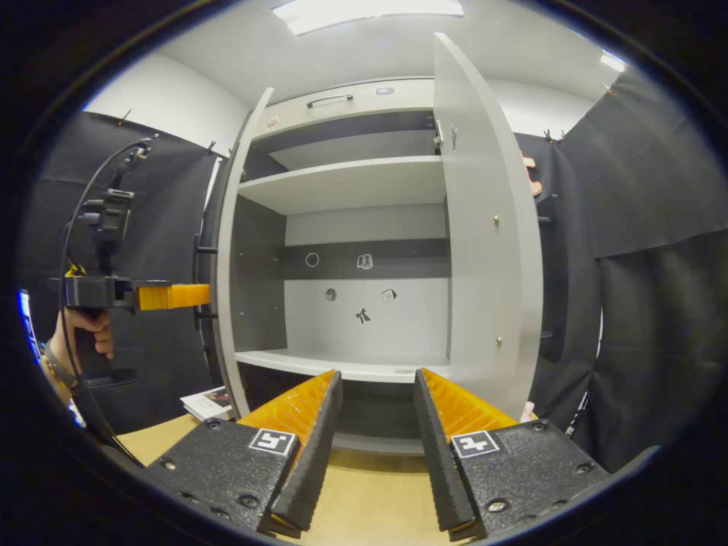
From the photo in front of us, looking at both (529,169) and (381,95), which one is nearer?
(381,95)

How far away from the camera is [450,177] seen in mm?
351

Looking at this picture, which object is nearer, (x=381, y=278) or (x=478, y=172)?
(x=478, y=172)

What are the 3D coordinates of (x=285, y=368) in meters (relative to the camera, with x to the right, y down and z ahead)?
(-0.178, 0.239, 0.486)

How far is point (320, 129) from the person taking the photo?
0.502m

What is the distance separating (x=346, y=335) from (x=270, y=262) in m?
0.356

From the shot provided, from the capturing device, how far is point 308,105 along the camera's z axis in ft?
1.529

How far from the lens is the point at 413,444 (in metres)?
0.448

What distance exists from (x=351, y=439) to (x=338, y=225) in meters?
0.712

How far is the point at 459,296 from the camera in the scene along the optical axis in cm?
33.4

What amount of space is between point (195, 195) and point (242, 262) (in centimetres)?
82.9

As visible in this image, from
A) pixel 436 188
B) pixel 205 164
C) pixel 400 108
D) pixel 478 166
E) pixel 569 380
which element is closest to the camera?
pixel 478 166

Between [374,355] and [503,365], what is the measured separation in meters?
0.625

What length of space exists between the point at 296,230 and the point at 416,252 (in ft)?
1.345

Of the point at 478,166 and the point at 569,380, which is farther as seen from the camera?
the point at 569,380

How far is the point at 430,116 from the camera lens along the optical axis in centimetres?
43.3

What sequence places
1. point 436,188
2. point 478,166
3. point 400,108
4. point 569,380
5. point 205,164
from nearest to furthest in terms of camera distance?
point 478,166
point 400,108
point 436,188
point 569,380
point 205,164

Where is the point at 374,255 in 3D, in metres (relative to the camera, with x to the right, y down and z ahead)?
(0.033, -0.058, 0.727)

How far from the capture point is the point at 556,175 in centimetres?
76.4

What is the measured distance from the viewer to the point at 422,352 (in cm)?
68.9

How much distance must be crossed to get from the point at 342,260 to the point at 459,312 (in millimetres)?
480

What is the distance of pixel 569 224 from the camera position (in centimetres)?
74.5

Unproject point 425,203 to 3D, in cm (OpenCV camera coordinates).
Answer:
(17.9, -23.5, 67.9)
